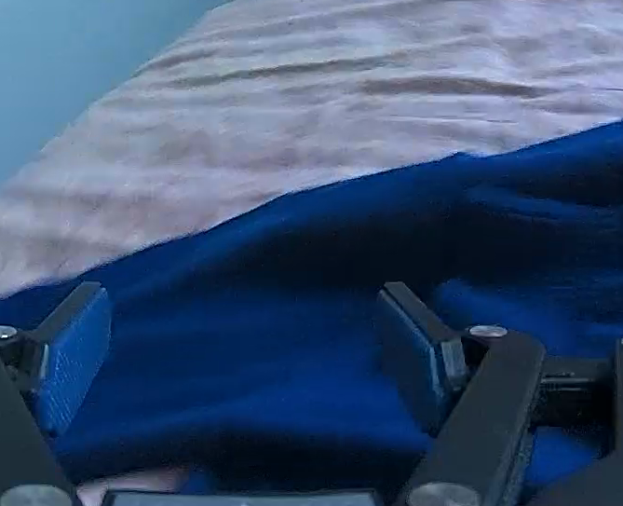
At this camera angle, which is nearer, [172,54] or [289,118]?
[289,118]

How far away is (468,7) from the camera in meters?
0.391

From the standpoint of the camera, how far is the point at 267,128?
37.0 cm

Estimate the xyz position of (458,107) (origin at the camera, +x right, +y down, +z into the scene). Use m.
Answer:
(0.072, -0.068, 0.326)

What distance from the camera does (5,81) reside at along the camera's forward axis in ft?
2.350

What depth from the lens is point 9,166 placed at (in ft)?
2.462

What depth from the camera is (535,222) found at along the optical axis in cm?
23.1

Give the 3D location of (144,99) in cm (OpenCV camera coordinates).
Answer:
(-11.2, -10.2, 45.0)

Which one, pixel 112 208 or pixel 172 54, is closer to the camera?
pixel 112 208

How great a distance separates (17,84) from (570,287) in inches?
26.97

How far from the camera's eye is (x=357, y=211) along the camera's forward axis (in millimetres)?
262

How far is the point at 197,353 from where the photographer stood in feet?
0.865

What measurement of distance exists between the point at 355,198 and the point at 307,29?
0.220m

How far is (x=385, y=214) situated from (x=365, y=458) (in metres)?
0.094

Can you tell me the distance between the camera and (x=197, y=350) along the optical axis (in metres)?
0.265

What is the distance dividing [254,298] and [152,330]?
0.149ft

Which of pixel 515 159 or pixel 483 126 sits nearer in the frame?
pixel 515 159
